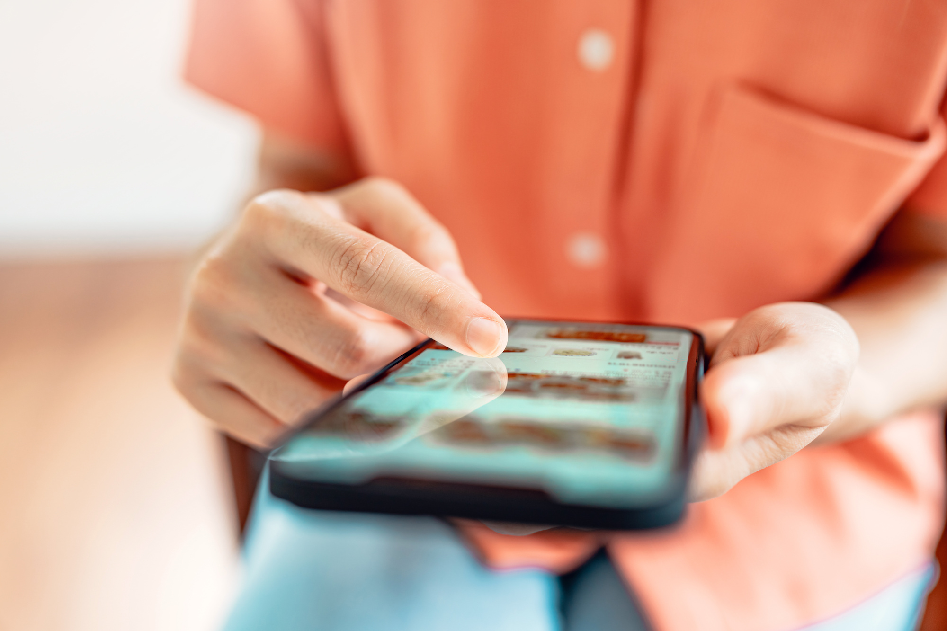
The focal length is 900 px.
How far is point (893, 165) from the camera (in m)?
0.238
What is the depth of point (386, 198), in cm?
25.1
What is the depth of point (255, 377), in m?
0.239
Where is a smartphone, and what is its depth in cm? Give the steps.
Position in the image: (511, 429)
Edge pixels: (269, 459), (701, 410)
Size in pixels = √((701 - 269)² + (459 - 410)²) = 435 px
Real size ≈ 8.2 cm
Distance from the camera = focal length × real size / size in pixels = 900 × 8.2 / 435 = 17.0 cm
